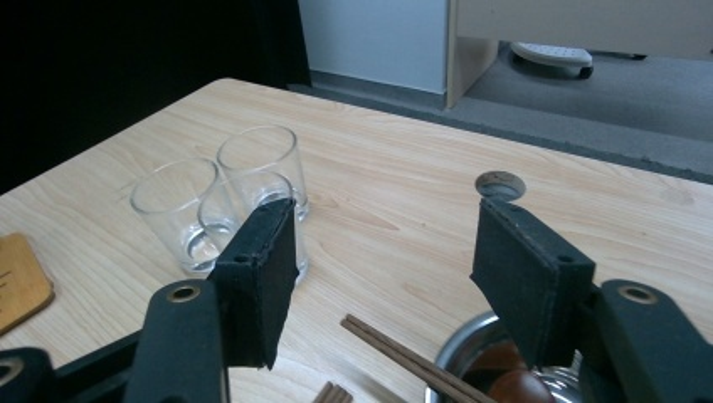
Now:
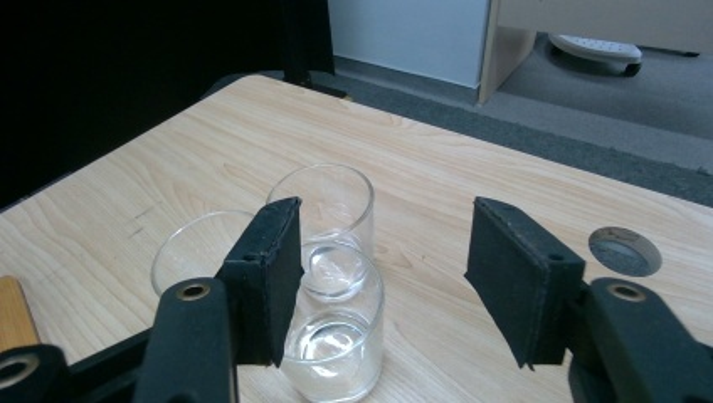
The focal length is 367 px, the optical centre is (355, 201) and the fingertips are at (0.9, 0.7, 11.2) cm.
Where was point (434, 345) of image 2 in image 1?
[348, 254]
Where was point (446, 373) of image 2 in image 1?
[354, 271]
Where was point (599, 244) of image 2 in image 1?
[491, 187]
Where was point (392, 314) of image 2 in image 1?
[317, 237]
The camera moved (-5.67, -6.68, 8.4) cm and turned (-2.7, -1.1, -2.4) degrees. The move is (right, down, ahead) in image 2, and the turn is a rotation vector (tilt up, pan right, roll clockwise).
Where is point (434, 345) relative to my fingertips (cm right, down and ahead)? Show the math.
Match in image 1: (348, 254)
Lens distortion: small
With the camera's turn undone = (348, 254) rotated by (2.7, 1.1, 2.4) degrees = (353, 236)
Shift in y = 236 - 345 = -109 px
Pixels from centre = 236 - 201 = 35 px
Depth = (focal length × move down - pixels from centre × move ahead) / shift = (367 × (-6.68) - 35 × 8.4) / (-109) = (-2451.56 - 294) / (-109) = -2745.56 / (-109) = 25.2 cm
Right of the camera = (x - centre x) × depth / focal length = (434 - 355) × 25.2 / 367 = 5.4 cm
Down from the camera = (y - centre y) × depth / focal length = (345 - 201) × 25.2 / 367 = 9.9 cm
Offset = (right, down, depth) - fingertips = (5.4, 9.9, 25.2) - (0.9, 0.7, 11.2) = (4.5, 9.2, 14.0) cm
Between the fingers? no
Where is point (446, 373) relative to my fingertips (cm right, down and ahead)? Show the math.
Match in image 1: (354, 271)
Lens distortion: small
With the camera's turn undone = (354, 271) rotated by (2.7, 1.1, 2.4) degrees = (358, 253)
Shift in y = 253 - 373 = -120 px
Pixels from centre = 253 - 201 = 52 px
Depth = (focal length × move down - pixels from centre × move ahead) / shift = (367 × (-6.68) - 52 × 8.4) / (-120) = (-2451.56 - 436.8) / (-120) = -2888.36 / (-120) = 24.1 cm
Right of the camera = (x - centre x) × depth / focal length = (446 - 355) × 24.1 / 367 = 6.0 cm
Down from the camera = (y - centre y) × depth / focal length = (373 - 201) × 24.1 / 367 = 11.3 cm
Offset = (right, down, depth) - fingertips = (6.0, 11.3, 24.1) - (0.9, 0.7, 11.2) = (5.1, 10.6, 12.9) cm
Between the fingers? no
